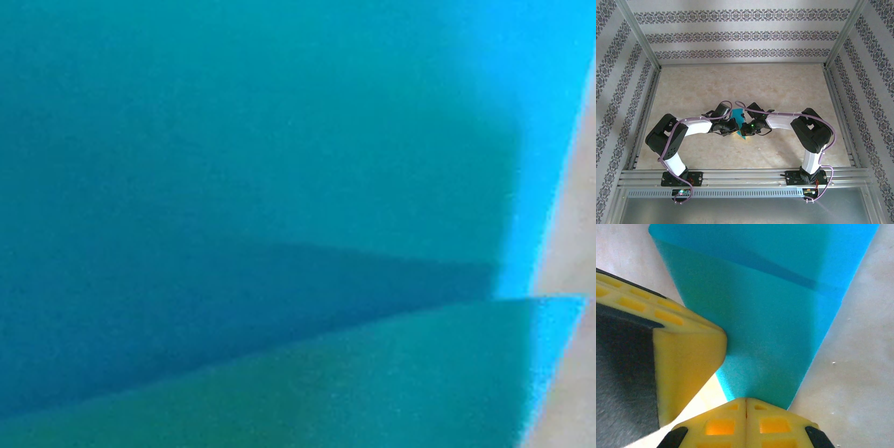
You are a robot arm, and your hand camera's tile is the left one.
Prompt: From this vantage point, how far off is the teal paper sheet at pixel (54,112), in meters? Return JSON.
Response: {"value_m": 0.06}

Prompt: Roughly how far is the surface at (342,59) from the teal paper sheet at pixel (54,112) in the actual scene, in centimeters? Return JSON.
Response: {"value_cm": 3}

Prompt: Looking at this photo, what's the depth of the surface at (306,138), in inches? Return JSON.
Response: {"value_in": 3}

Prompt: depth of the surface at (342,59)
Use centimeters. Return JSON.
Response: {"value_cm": 8}

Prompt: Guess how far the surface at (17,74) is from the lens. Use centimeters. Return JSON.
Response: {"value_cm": 6}

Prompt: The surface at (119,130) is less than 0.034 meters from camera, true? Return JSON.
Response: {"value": false}

